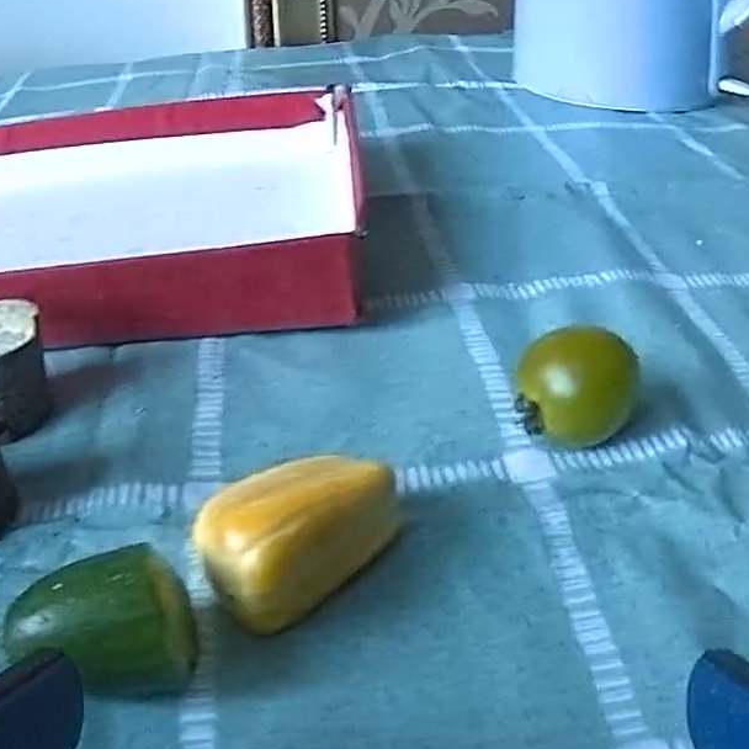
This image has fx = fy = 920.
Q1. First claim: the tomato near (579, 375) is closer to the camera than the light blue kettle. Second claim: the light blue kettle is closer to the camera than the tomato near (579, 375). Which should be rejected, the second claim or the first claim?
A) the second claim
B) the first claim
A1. A

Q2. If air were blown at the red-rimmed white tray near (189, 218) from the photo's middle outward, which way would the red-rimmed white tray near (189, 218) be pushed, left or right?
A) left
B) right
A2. A

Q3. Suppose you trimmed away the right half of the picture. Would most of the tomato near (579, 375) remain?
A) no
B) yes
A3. A

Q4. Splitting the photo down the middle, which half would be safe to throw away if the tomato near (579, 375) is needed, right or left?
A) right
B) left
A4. B

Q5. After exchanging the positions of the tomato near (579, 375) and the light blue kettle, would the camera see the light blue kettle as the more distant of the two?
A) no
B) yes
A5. A

